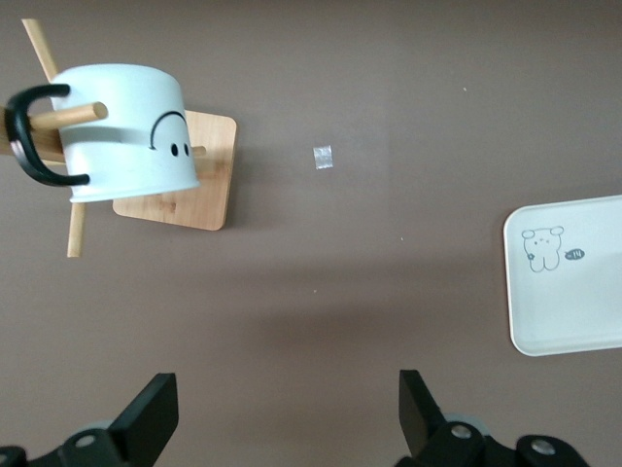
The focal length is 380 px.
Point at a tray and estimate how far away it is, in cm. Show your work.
Location: (562, 245)
Edge pixels: (561, 202), (571, 352)
Span in pixels = √((571 - 561)² + (352 - 202)²) = 150 px
True span ≈ 22.0 cm
Distance from the camera = focal length · true span / span in pixels = 380 · 22.0 / 150 = 55.7 cm
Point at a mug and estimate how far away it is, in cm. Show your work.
Location: (132, 153)
Edge pixels: (89, 66), (108, 199)
Span in pixels = √((108 - 89)² + (199 - 66)²) = 134 px
True span ≈ 8.7 cm
Distance from the camera = focal length · true span / span in pixels = 380 · 8.7 / 134 = 24.7 cm
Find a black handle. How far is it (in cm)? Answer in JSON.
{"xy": [16, 112], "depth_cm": 21.8}
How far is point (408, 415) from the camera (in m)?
0.14
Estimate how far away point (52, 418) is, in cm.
58.1
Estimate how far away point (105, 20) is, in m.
0.52
